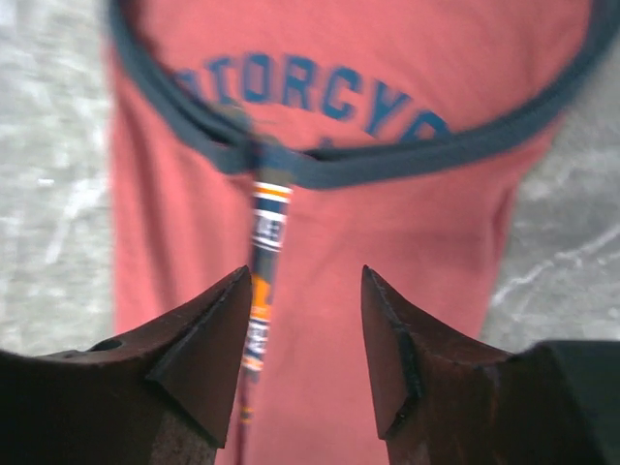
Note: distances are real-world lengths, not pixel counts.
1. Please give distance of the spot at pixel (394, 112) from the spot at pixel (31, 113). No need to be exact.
about 26 cm
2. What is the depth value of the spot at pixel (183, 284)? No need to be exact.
about 26 cm
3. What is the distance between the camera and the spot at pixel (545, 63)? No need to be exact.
about 17 cm
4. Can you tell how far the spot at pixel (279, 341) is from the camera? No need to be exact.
about 25 cm
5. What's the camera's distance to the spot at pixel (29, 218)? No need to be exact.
about 30 cm
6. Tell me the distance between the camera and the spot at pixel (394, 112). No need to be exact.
about 19 cm
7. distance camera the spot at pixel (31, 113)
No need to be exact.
about 28 cm
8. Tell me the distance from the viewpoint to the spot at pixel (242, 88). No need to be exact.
about 22 cm
